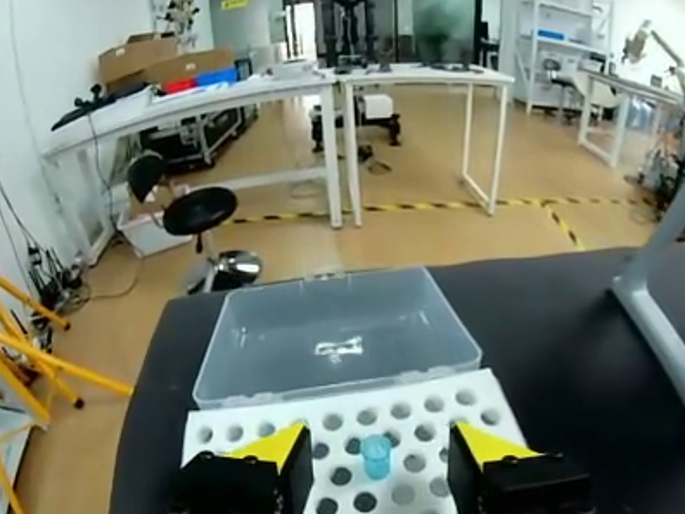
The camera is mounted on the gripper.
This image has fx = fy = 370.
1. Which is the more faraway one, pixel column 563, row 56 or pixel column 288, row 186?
I'd go with pixel column 563, row 56.
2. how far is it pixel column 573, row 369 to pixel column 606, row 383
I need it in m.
My estimate is 0.03m.
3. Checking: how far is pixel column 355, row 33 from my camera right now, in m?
The depth is 2.51m.
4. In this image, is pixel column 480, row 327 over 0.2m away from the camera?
yes
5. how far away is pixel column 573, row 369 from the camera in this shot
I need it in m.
Estimated at 0.20m.
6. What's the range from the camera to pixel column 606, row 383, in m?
Around 0.19m.
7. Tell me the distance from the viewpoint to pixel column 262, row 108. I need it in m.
The depth is 4.38m.
